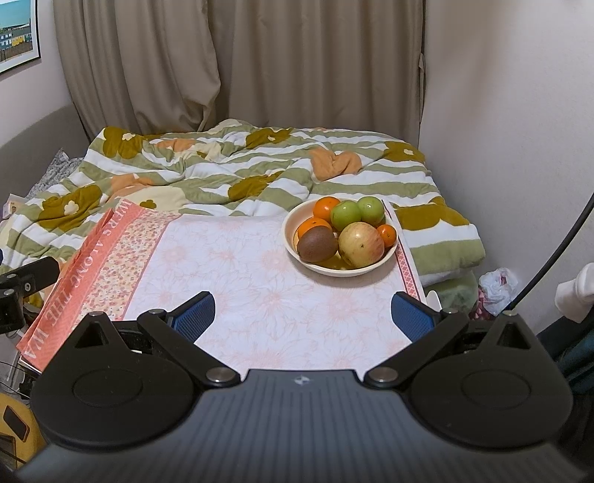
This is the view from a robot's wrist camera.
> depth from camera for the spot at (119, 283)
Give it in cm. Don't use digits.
forty-two centimetres
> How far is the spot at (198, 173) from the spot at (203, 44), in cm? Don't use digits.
seventy-two centimetres
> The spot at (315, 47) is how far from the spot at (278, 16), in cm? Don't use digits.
twenty-seven centimetres
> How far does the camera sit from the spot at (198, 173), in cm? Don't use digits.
one hundred seven centimetres
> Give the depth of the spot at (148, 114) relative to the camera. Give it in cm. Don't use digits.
one hundred thirty-five centimetres
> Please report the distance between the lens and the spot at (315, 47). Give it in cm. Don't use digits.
one hundred twenty-four centimetres
